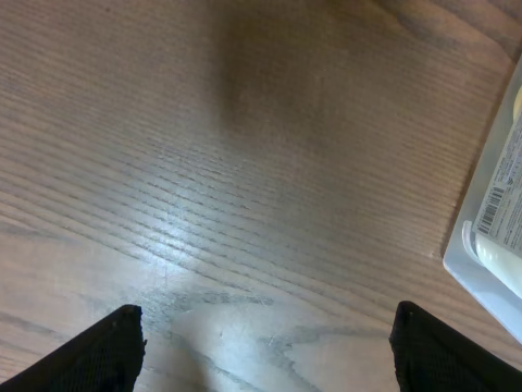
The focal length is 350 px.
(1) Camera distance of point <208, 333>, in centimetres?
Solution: 24.1
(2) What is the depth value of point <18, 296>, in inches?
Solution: 8.9
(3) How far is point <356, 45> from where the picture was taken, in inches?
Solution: 8.0
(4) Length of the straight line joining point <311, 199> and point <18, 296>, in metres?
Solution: 0.198
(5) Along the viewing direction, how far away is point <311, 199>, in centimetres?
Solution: 22.3
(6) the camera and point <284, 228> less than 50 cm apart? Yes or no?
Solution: Yes.
